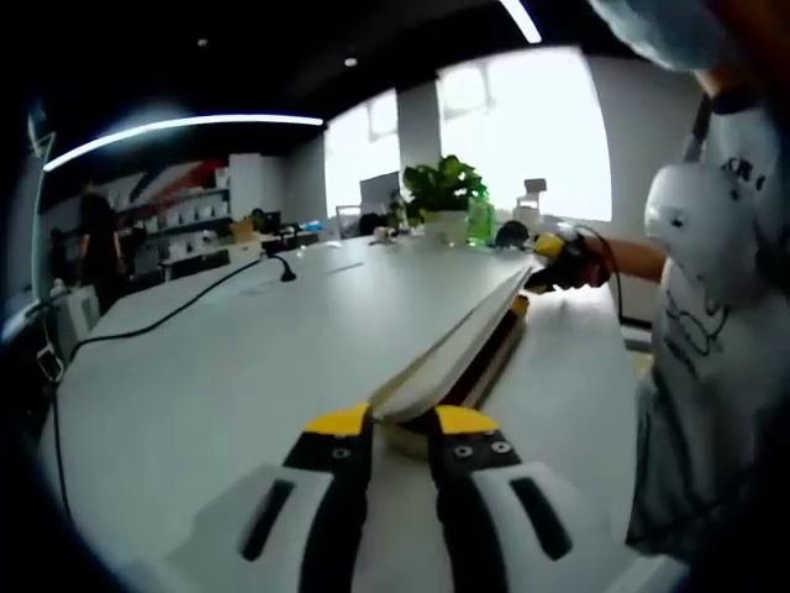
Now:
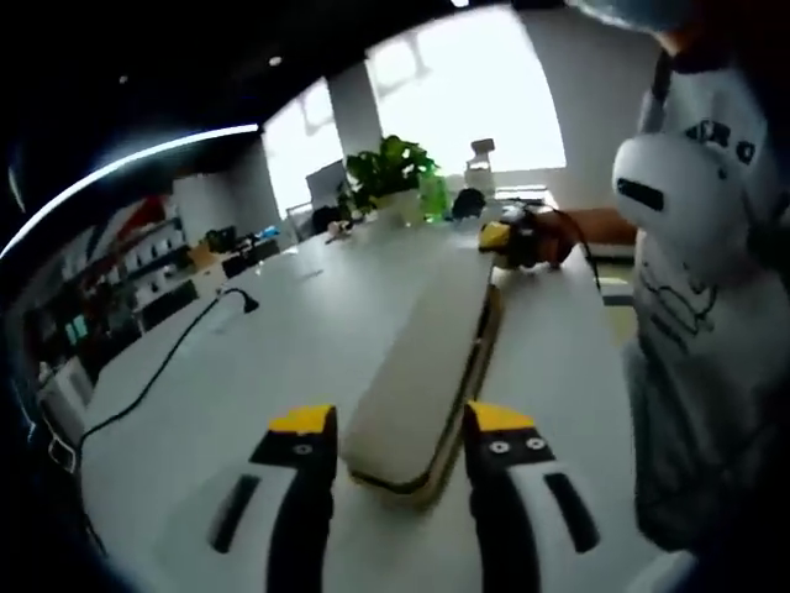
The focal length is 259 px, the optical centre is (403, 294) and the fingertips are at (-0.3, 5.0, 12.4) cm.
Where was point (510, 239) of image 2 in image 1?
[560, 255]
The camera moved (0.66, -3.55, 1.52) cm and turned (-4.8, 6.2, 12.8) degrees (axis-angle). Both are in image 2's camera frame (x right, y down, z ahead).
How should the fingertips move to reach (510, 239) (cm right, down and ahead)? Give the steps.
Same point in image 1: (560, 255)
Lens distortion: too large to triangulate
Estimated depth: about 29.7 cm
Right of the camera: about 13.3 cm
Down from the camera: about -6.8 cm
Offset = (right, down, depth) - fingertips = (13.3, -6.8, 29.7) - (-0.3, 5.0, 12.4) = (13.6, -11.8, 17.3) cm
Between the fingers? no
